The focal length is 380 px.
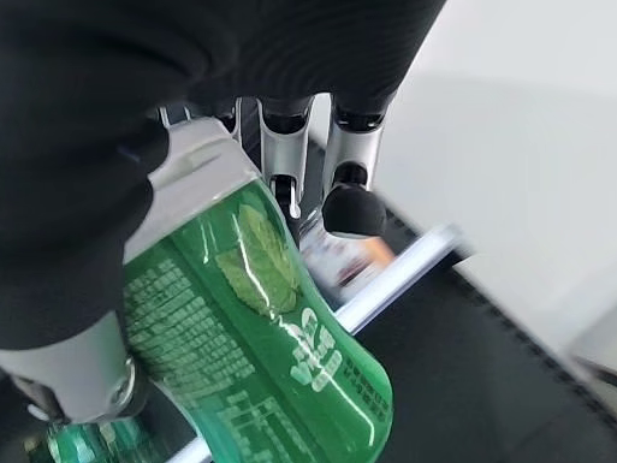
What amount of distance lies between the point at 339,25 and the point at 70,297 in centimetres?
7.0

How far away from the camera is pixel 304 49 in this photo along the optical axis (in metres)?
0.07

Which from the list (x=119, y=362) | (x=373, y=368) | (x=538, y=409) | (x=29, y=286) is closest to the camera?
(x=29, y=286)

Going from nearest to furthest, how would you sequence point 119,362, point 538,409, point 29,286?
point 29,286
point 119,362
point 538,409

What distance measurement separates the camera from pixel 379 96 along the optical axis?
4.08 inches

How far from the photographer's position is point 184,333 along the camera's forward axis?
3.65 inches

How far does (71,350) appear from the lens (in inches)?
2.76

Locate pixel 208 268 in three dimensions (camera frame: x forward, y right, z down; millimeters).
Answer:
(91, -25, 9)

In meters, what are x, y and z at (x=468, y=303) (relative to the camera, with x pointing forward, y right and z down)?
(0.617, 0.245, 0.112)

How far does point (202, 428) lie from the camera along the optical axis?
0.325ft

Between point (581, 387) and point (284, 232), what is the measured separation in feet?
2.10

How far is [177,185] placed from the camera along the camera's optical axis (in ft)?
0.29

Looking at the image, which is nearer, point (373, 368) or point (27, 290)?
point (27, 290)

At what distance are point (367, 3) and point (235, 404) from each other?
0.302 feet

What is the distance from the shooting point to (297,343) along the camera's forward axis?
0.10 metres

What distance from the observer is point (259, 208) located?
0.318 feet

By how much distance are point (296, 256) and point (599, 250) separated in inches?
25.78

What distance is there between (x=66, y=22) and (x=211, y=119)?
0.180 ft

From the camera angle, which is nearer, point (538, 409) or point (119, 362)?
point (119, 362)

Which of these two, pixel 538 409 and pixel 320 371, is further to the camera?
pixel 538 409

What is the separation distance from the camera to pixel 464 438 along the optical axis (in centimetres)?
59.9

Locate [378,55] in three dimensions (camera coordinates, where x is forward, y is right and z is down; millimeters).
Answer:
(82, 15, -37)

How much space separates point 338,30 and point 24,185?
0.06 m
